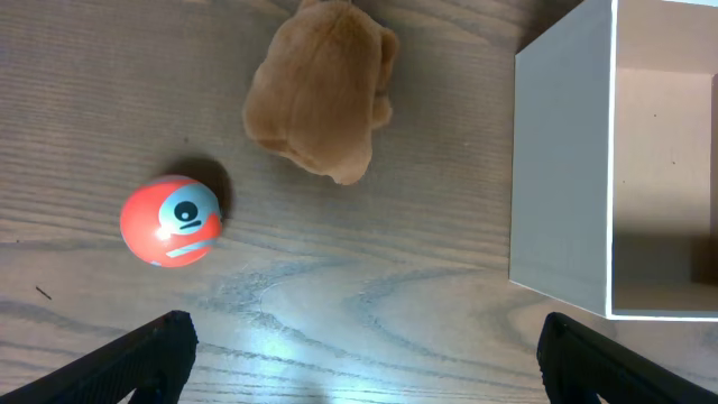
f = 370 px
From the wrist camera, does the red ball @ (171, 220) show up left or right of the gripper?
Left, judging by the image.
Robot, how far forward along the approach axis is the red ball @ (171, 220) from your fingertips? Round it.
0.12 metres ahead.
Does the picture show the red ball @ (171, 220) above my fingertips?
Yes.
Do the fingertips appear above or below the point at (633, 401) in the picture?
The fingertips appear above the point at (633, 401) in the picture.
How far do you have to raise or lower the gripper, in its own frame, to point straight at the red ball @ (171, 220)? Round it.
Go 0.03 metres down.
